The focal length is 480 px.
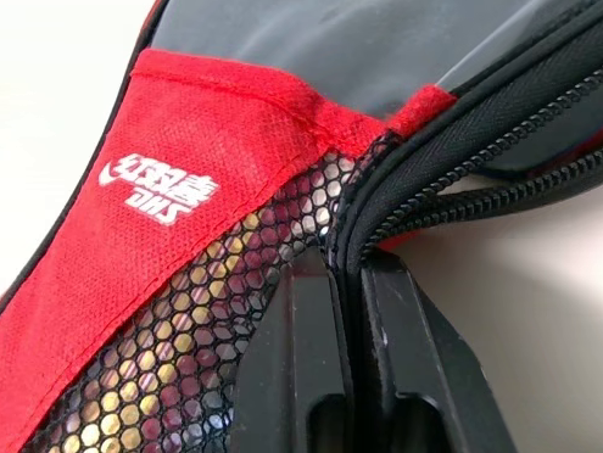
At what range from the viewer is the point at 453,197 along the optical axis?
3.51 inches

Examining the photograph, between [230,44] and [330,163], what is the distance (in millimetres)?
70

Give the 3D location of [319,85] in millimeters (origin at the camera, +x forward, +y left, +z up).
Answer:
(119, -5, 35)

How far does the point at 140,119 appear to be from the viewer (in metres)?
0.130

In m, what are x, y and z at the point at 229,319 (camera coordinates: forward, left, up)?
(0.095, 0.014, -0.018)

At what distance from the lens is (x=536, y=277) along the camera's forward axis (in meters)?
0.100

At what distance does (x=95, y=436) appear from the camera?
9.3 cm

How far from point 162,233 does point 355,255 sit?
4.6 centimetres

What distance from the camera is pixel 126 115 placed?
0.447 feet

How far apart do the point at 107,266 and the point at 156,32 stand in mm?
92

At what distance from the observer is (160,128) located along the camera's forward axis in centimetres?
12.4

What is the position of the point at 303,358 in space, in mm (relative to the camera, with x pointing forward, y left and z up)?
(64, 0, -18)

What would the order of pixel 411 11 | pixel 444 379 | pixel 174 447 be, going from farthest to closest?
1. pixel 411 11
2. pixel 174 447
3. pixel 444 379

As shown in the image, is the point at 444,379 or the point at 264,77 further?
the point at 264,77

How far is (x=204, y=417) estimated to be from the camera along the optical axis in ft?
0.288

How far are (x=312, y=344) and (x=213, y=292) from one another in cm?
3.7

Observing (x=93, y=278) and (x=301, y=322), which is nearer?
(x=301, y=322)

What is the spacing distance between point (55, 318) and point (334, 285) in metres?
0.070

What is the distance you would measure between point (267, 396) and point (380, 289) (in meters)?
0.025

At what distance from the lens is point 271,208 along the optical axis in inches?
4.00

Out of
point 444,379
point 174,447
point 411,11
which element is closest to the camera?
point 444,379

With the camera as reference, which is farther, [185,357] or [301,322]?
[185,357]

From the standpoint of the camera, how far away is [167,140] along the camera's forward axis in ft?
0.393
